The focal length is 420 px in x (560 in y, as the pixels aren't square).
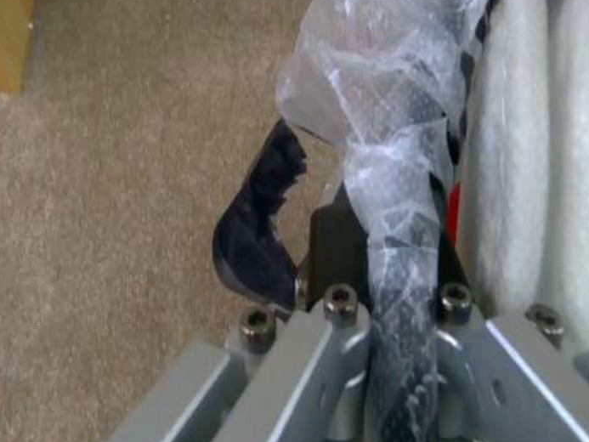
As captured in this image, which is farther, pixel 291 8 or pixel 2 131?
pixel 291 8

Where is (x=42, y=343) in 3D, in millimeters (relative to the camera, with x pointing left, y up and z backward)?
(234, -86, -407)

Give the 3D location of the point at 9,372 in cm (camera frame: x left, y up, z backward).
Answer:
(25.7, -10.3, -39.8)

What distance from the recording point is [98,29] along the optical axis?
51.0 centimetres

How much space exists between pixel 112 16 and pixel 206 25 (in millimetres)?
111

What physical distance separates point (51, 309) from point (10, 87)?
0.192m

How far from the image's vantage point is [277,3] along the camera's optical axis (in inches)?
22.04

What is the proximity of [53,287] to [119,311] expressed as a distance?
0.065 meters

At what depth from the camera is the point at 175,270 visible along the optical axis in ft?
1.444

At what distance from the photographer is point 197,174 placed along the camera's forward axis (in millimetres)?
472

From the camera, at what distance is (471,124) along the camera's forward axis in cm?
12.5

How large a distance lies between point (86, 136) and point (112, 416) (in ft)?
0.737

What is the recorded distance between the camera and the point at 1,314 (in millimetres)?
409

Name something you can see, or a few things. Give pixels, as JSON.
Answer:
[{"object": "plastic liner", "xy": [392, 150]}]

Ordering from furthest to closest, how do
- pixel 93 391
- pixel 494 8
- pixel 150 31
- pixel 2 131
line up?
pixel 150 31 > pixel 2 131 > pixel 93 391 > pixel 494 8

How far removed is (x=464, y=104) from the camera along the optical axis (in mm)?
122

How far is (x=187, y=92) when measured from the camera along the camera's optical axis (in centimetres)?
50.1

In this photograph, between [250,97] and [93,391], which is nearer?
[93,391]
